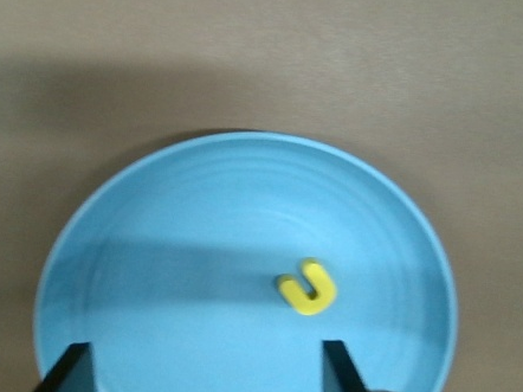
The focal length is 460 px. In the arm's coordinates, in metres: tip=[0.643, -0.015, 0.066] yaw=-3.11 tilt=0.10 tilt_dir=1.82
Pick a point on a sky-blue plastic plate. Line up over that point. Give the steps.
Sky-blue plastic plate: pixel (154, 374)
Spot straight below the gripper: (212, 280)
Gap right in the picture ≈ -0.031 m
Gap up in the picture ≈ -0.051 m
Picture right, in the arm's axes = (cos(yaw), sin(yaw)) = (cos(-3.11), sin(-3.11)) = (-1.000, -0.032)
Picture up, in the arm's axes = (-sin(yaw), cos(yaw)) = (0.032, -1.000)
Move = gap right × picture right + gap up × picture up = -0.031 × (-1.000, -0.032) + (-0.051) × (0.032, -1.000) = (0.029, 0.052) m
Target = tip + move = (0.643, -0.015) + (0.029, 0.052) = (0.672, 0.037) m
Distance to move = √(0.029² + 0.052²) = 0.060 m
Already lined up (within 0.02 m)? 0.060 ≥ 0.02, so no
